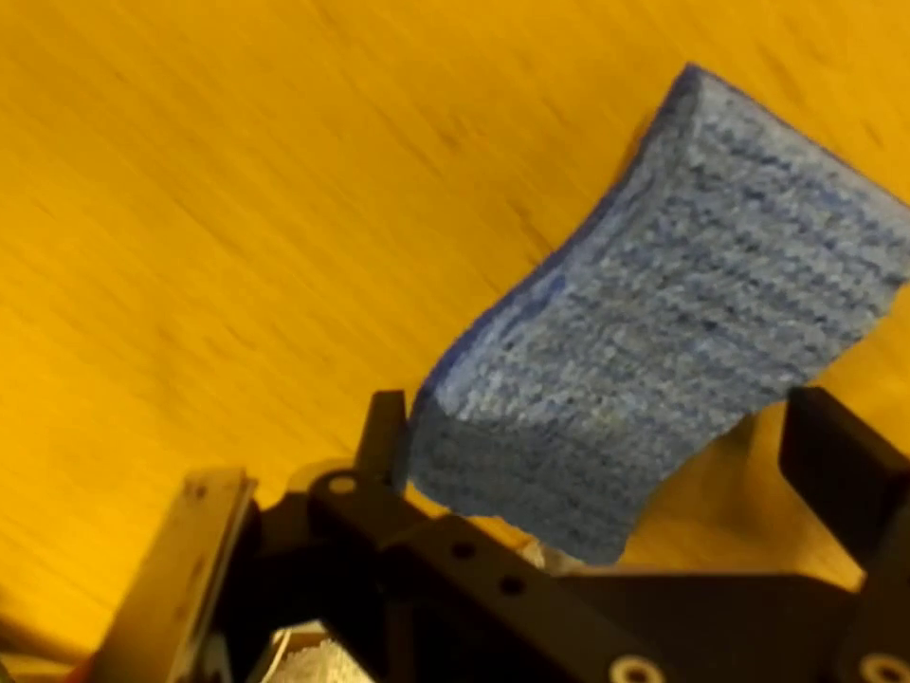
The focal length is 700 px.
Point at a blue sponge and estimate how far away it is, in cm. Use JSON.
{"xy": [733, 267], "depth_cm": 13.4}
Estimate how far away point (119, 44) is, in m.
0.149
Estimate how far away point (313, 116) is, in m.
0.154
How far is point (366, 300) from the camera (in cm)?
17.3
